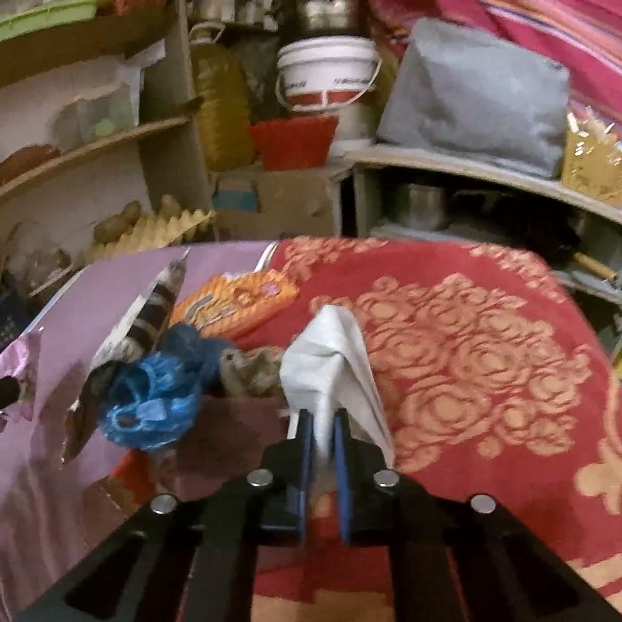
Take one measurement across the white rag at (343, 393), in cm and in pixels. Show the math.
Real size ≈ 3.8 cm
Edge pixels: (289, 409), (375, 384)
Apparent size = sqrt((375 - 289)^2 + (409 - 384)^2) = 90 px
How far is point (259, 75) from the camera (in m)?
0.739
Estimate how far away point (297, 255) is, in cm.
33.5
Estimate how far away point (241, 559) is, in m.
0.050
